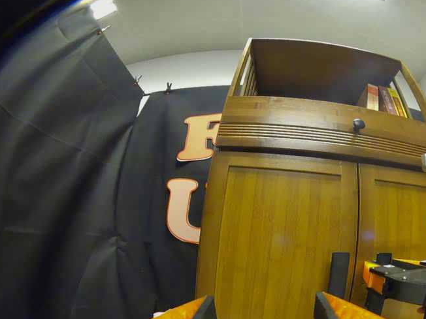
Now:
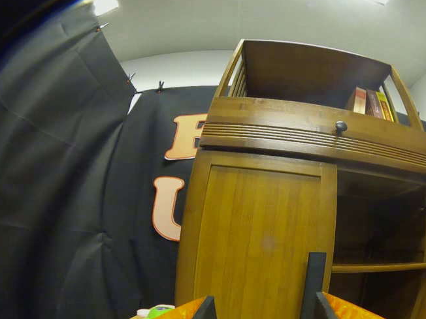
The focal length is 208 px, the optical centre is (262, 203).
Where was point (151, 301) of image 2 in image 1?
[166, 304]
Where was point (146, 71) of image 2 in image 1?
[152, 73]
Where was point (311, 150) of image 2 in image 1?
[330, 148]
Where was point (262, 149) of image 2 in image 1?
[280, 148]
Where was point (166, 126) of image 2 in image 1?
[177, 127]
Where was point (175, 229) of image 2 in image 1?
[191, 231]
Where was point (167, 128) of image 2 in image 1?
[178, 130]
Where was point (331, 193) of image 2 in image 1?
[352, 192]
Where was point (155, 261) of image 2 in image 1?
[170, 264]
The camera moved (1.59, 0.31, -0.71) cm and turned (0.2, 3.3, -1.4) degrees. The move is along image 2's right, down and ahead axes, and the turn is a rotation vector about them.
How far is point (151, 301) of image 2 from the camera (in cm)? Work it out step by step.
Match in image 1: (166, 304)
Lens distortion: too large to triangulate
Depth ≈ 89.0 cm
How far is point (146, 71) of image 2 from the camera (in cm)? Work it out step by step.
Match in image 1: (152, 73)
Lens distortion: too large to triangulate
Depth ≈ 163.3 cm
